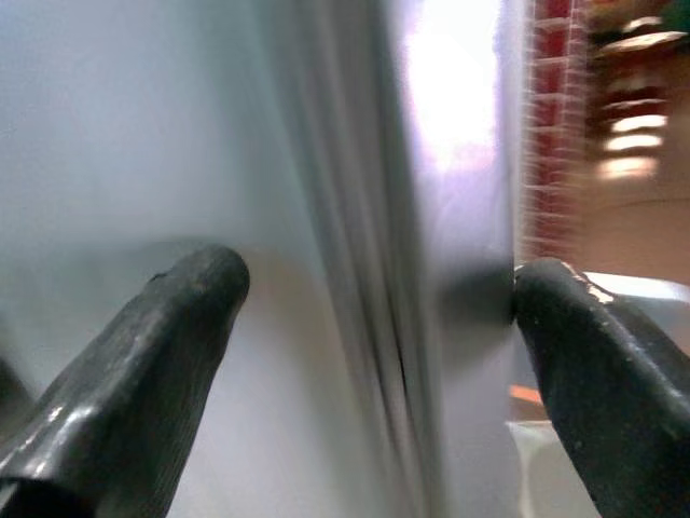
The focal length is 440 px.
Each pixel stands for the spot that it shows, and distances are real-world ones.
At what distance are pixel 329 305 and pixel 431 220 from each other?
3.1 cm

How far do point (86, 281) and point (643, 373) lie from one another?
12.0cm

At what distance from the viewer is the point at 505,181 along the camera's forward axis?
0.089m

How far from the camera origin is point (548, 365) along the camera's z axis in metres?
0.083

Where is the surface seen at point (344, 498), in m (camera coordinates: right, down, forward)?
(0.000, 0.075, 0.133)

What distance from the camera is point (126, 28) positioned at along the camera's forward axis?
8.2 centimetres

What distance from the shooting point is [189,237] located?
0.325 feet

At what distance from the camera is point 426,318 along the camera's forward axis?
0.297 feet

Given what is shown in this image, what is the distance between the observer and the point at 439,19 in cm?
7.2

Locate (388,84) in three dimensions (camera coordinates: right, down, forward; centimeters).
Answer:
(0.7, -2.8, 7.3)

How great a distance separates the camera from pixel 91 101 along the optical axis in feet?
0.301

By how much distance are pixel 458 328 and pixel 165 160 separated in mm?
73

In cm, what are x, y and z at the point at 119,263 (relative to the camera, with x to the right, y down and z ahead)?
(-5.5, 0.2, 10.7)

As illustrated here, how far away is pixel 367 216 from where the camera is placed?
0.084 meters

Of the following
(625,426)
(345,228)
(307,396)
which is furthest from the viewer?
(307,396)

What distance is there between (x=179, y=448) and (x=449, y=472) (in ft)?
0.244

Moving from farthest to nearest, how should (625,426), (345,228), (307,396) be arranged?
(307,396) → (345,228) → (625,426)

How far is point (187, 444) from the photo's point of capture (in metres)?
0.073

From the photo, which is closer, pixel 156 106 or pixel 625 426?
pixel 625 426

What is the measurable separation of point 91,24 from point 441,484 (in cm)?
13.3

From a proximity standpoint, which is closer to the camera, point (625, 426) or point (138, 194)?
point (625, 426)

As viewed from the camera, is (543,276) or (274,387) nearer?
(543,276)

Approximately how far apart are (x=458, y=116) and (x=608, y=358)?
0.047 metres
